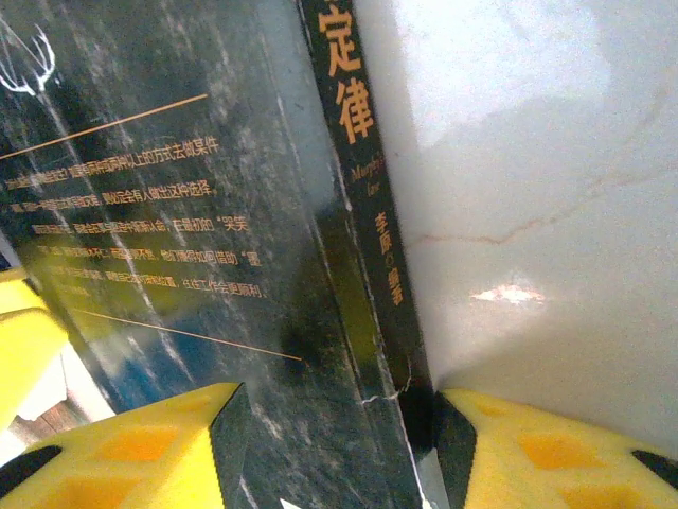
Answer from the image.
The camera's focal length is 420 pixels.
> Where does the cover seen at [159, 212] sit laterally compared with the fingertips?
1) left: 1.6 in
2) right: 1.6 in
1)
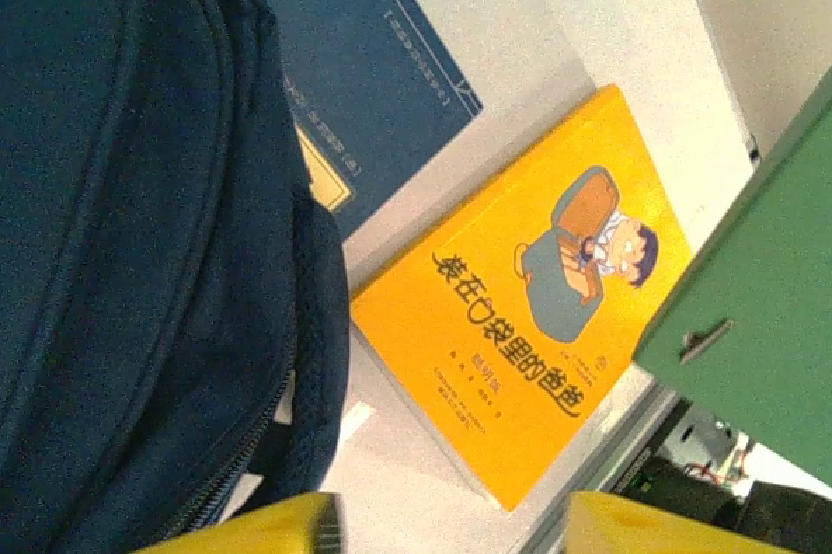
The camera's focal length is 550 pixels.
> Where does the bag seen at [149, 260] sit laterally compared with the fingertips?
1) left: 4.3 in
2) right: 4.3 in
1)
